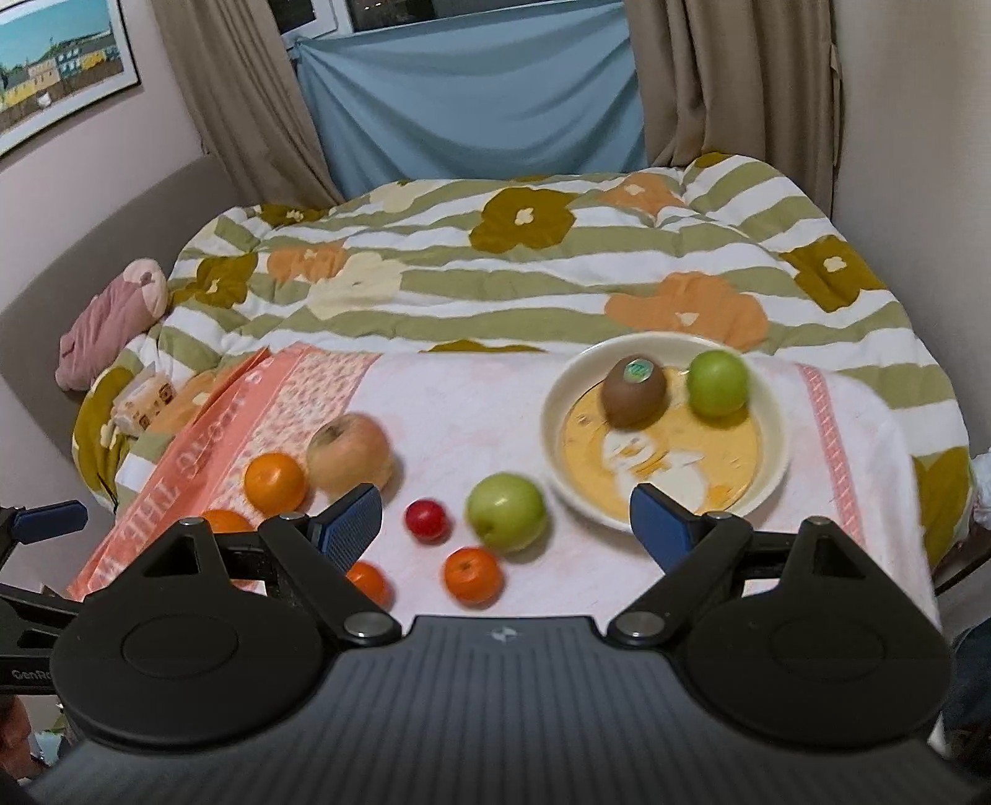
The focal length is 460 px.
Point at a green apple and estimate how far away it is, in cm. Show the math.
Position in the image: (507, 513)
Edge pixels: (485, 478), (530, 544)
Size in the image = sqrt((530 - 485)^2 + (544 - 478)^2) = 80 px
True size: about 5.4 cm
Distance = focal length * true size / size in the image = 460 * 5.4 / 80 = 31.1 cm
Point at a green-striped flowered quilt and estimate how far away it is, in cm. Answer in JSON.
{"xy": [717, 247], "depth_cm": 80.7}
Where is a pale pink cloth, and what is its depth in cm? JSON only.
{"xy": [132, 303], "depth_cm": 86.5}
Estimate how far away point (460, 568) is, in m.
0.279
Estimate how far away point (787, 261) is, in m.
0.789
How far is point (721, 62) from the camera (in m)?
0.890
